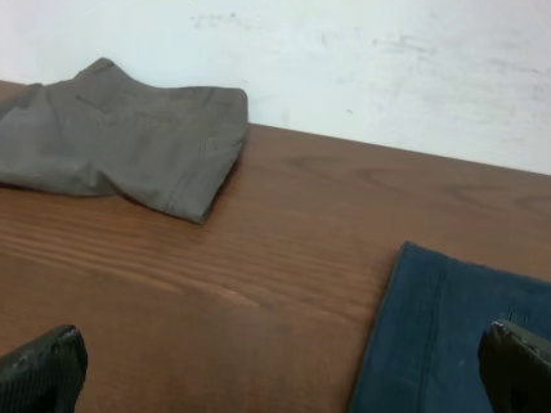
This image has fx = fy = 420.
How big is the sideways gap from the hand to the navy garment at pixel (x=419, y=389), and which way?
=> 3.5 inches right
From the fingertips, how far forward (along the gripper axis) is the navy garment at pixel (x=419, y=389)?
=> 4.6 inches
I want to know the distance between the gripper fingertips and the pale grey cloth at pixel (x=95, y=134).
=> 17.2 inches
